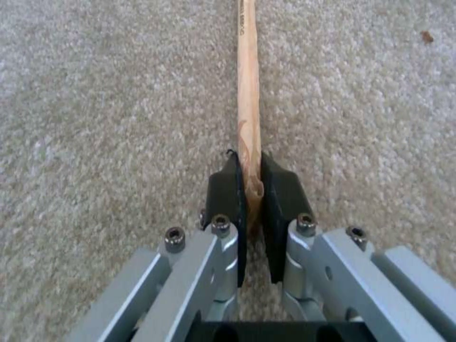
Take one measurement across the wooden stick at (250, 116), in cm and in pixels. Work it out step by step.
Actual span ≈ 1.2 cm
Endpoints: (238, 117), (259, 116)
Span in pixels = √((259 − 238)² + (117 − 116)²) = 21 px
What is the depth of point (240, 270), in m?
0.09
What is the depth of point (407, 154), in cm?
12.6
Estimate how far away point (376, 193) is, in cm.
11.6
